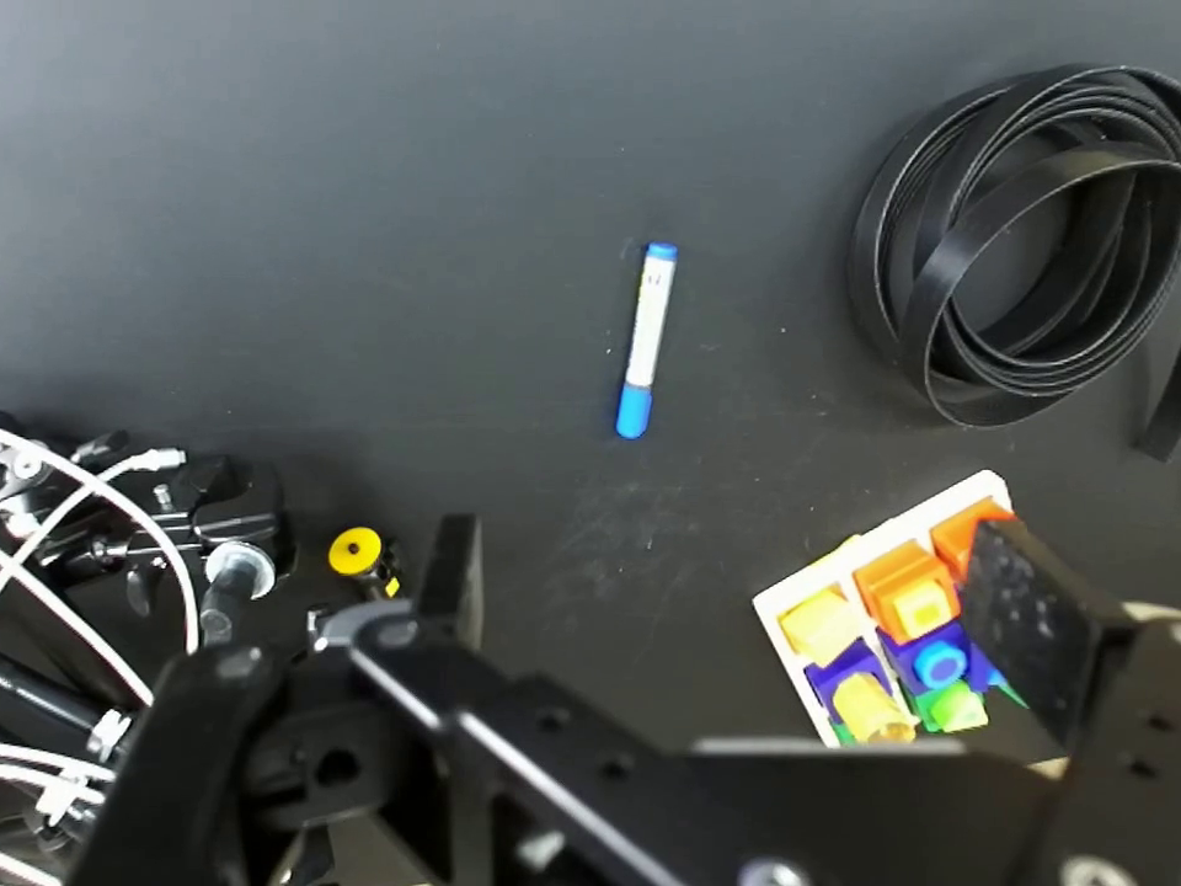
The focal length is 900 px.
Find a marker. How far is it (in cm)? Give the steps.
Location: (661, 254)
Edges: (628, 439), (663, 243)
Size in pixels = sqrt((663 - 628)^2 + (439 - 243)^2) = 199 px
Actual size ≈ 13.1 cm
Depth = focal length * actual size / size in pixels = 900 * 13.1 / 199 = 59.2 cm
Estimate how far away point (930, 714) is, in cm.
73.1
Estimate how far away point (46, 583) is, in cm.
48.0
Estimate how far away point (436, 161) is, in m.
0.508
